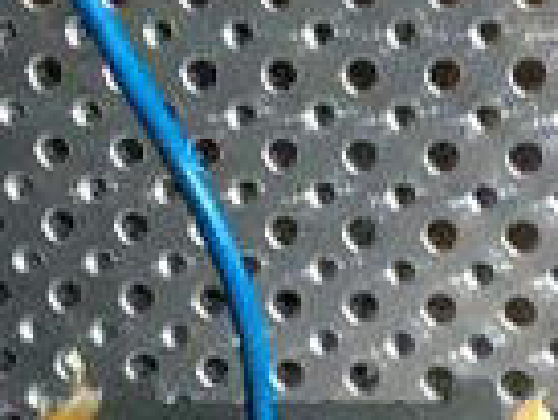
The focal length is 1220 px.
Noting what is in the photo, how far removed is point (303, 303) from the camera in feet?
1.048

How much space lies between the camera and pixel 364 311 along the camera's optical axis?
1.055 ft

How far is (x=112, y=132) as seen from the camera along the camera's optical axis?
1.031 feet

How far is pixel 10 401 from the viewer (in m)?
0.342

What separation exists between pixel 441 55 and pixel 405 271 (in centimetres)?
5.7

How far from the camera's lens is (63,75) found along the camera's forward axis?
312 mm

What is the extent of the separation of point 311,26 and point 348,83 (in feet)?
0.054

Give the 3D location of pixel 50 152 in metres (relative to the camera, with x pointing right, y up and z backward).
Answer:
(-0.060, 0.015, -0.323)

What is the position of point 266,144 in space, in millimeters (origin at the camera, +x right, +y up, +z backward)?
(-3, 16, -309)

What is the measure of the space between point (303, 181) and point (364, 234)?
0.070 feet

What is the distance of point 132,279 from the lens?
1.066 feet

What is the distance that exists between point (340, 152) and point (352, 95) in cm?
1.5

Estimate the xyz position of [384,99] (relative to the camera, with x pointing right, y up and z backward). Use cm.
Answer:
(2.6, 2.7, -30.1)

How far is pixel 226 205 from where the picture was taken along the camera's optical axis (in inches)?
12.39

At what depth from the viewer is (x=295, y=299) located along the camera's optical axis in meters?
0.324

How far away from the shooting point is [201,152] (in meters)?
0.319
